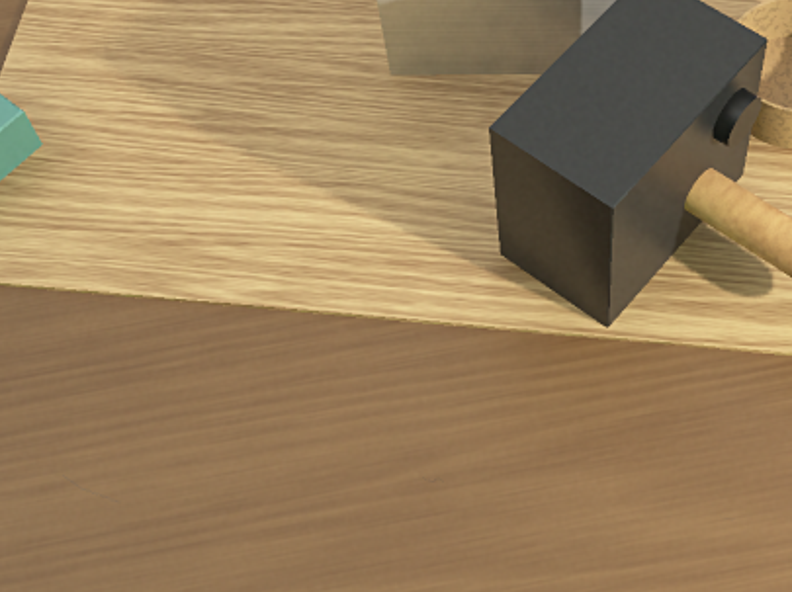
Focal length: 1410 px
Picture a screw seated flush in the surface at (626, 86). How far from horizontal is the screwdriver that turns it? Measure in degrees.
approximately 90°
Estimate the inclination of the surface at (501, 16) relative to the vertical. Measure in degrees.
approximately 0°
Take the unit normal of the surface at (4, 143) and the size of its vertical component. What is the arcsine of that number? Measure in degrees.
approximately 1°
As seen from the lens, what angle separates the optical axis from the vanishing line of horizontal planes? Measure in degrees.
approximately 60°
